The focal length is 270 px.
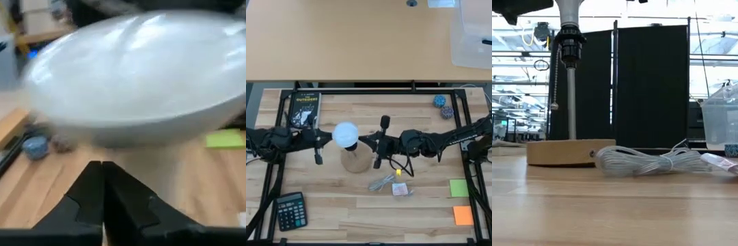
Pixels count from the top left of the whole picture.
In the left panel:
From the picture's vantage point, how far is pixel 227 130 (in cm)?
62.9

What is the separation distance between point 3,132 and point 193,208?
1.866ft

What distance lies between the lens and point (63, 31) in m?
2.01

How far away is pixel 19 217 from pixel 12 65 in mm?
560

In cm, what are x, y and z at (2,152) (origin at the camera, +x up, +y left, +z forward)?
(-7.7, 31.6, 67.7)

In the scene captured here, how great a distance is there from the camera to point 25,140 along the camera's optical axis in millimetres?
689

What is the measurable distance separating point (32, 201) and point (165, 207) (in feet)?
1.57

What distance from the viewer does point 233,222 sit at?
411mm

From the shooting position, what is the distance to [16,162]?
626 millimetres

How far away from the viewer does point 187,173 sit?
20.59 inches

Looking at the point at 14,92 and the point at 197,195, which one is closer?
the point at 197,195

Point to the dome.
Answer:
[146,73]

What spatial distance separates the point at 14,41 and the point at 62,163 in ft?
1.56

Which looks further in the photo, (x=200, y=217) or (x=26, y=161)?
(x=26, y=161)

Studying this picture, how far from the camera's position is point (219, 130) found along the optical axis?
633 mm

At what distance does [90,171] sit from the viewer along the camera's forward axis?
0.09m

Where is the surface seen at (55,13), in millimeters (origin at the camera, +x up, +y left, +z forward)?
(883, 544, 2147)

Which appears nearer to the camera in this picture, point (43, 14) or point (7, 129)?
point (7, 129)
